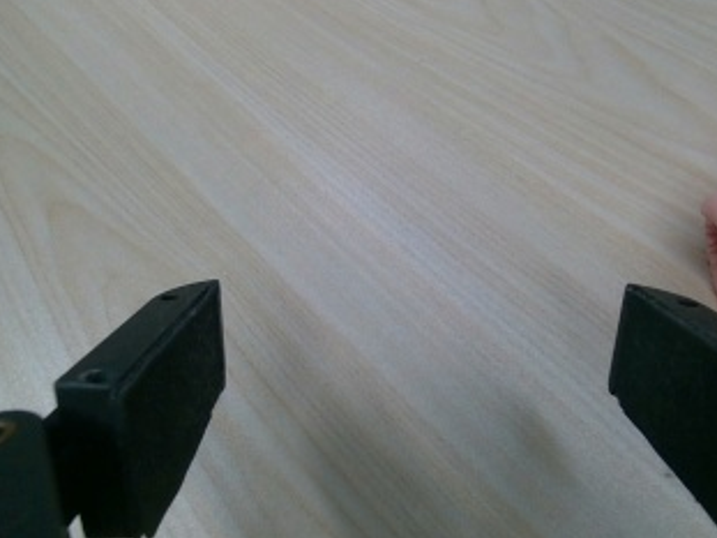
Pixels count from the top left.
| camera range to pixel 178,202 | 16.0 cm |
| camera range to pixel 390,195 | 15.6 cm |
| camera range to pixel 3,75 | 19.5 cm |
